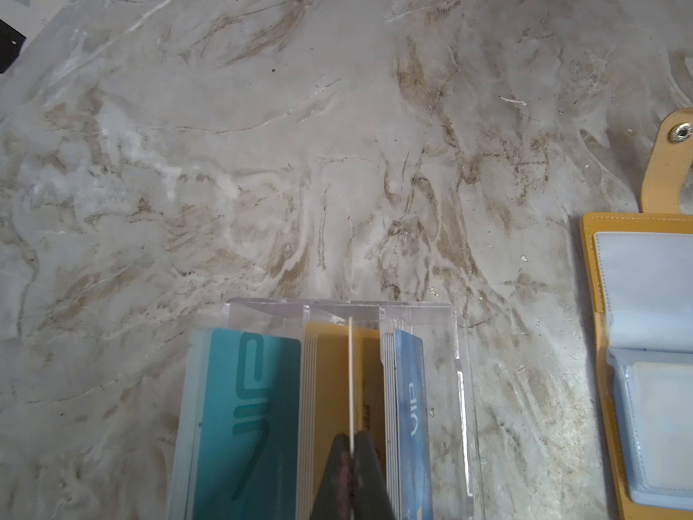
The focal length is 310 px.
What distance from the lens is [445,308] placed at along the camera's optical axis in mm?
182

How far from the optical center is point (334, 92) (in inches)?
9.42

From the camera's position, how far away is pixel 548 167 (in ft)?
0.67

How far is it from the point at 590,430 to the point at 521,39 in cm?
25.2

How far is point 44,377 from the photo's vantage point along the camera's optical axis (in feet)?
0.63

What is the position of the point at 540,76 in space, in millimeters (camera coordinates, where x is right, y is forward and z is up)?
(140, 228, 123)

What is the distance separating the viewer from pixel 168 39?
271mm

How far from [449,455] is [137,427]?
0.18 m

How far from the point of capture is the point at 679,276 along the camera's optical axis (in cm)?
17.1

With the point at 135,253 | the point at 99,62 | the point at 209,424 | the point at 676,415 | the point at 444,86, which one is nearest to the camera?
the point at 209,424

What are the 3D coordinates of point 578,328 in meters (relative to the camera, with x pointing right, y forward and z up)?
(0.133, 0.174, -0.037)

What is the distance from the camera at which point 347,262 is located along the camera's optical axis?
0.647 feet

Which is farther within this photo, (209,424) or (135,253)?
(135,253)

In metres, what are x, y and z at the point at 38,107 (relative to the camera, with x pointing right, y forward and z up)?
(-0.248, 0.260, 0.115)

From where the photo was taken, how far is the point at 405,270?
0.19 metres

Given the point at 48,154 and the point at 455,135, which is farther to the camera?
the point at 48,154

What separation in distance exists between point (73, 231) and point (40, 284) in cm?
3.9

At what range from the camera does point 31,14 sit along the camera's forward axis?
0.980ft

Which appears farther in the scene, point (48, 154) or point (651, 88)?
point (48, 154)

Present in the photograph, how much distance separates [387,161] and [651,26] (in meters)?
0.22

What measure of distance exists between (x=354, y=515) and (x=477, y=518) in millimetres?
127

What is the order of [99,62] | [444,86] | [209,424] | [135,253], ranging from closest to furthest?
[209,424]
[135,253]
[444,86]
[99,62]

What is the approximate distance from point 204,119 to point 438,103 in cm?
17.5
